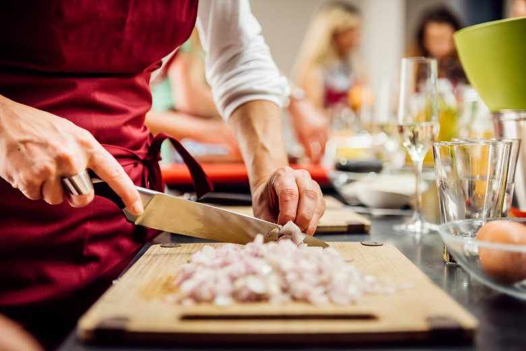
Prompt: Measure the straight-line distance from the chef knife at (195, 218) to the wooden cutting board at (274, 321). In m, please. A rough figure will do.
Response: 0.20

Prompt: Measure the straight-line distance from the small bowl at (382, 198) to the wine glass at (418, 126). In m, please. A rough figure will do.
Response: 0.17

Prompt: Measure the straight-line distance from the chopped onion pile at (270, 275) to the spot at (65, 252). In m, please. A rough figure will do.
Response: 0.28

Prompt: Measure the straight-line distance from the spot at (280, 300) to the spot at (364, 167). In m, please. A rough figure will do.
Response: 0.60

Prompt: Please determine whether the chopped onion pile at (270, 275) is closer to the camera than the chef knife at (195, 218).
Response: Yep

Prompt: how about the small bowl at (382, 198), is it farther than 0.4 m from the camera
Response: Yep

